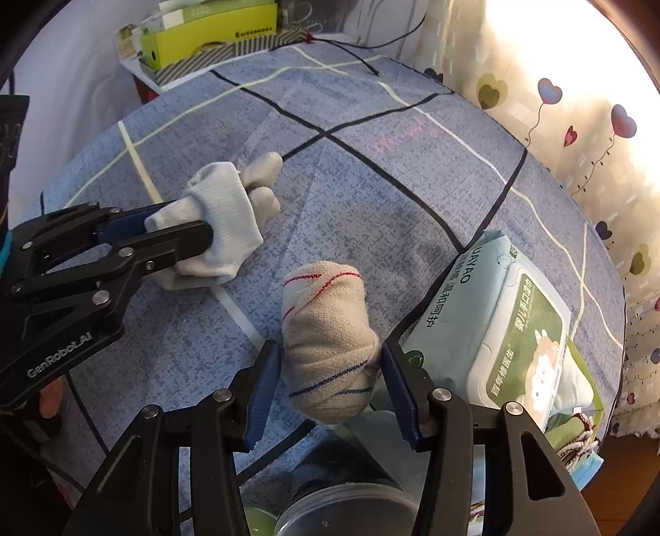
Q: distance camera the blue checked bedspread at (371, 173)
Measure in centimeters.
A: approx. 20.2 centimetres
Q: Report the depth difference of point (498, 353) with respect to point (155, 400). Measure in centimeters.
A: approx. -3.4 centimetres
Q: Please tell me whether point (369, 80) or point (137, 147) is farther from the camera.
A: point (369, 80)
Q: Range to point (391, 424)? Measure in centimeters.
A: approx. 9.5 centimetres
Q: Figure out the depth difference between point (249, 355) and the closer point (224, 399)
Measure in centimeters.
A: approx. 6.9 centimetres
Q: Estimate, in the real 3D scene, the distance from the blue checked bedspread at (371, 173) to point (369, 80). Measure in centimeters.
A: approx. 21.4 centimetres
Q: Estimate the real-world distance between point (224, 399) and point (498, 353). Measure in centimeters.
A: approx. 10.8 centimetres
